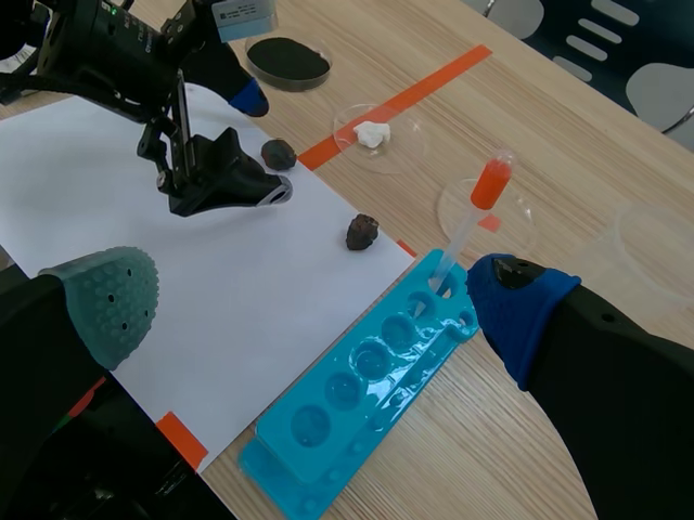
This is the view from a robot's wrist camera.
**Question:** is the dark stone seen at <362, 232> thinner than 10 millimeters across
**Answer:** no

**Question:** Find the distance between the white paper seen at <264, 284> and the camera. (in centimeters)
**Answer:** 30.4 centimeters

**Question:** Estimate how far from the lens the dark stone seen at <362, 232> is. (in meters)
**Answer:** 0.322 meters

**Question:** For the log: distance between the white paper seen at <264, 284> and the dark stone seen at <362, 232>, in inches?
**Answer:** 3.3 inches

